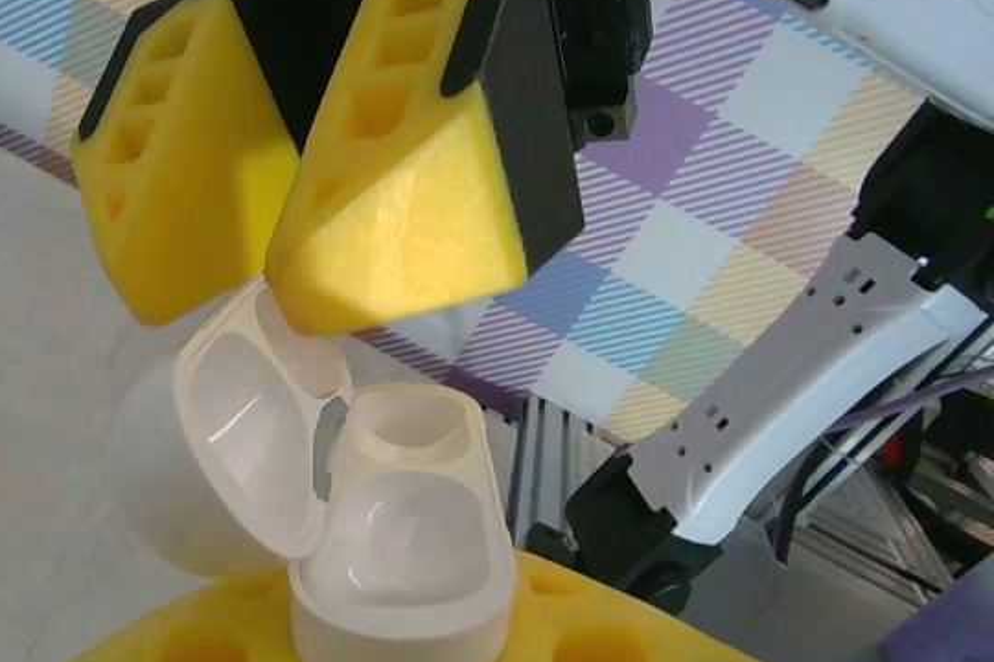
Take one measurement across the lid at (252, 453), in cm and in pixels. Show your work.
Real span ≈ 2.1 cm
Endpoints: (162, 363), (322, 523)
Span in pixels = √((322 − 162)² + (523 − 363)²) = 226 px
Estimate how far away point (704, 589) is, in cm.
64.6
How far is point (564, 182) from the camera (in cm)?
12.5
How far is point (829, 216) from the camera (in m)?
0.670
